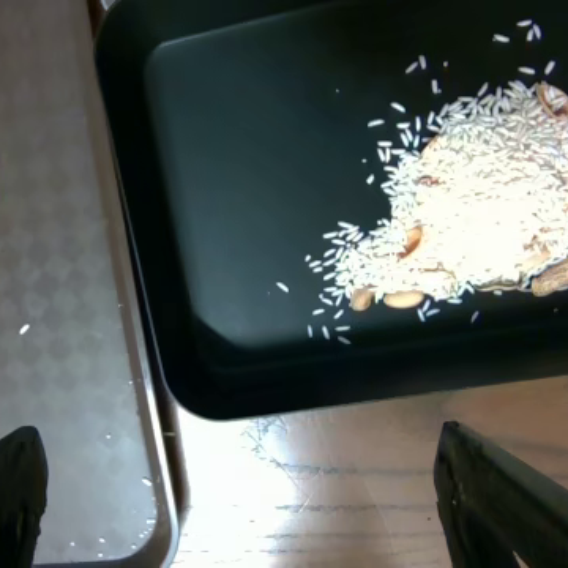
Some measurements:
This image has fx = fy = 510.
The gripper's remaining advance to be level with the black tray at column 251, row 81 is 0.19 m.
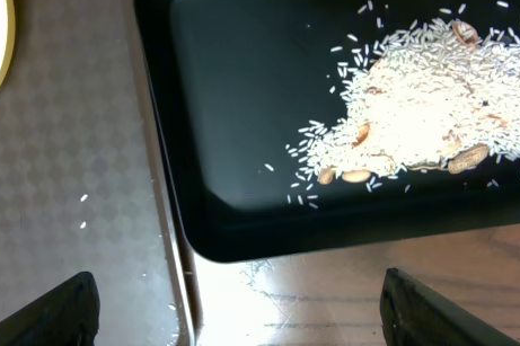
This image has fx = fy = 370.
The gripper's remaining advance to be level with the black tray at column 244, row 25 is 0.19 m.
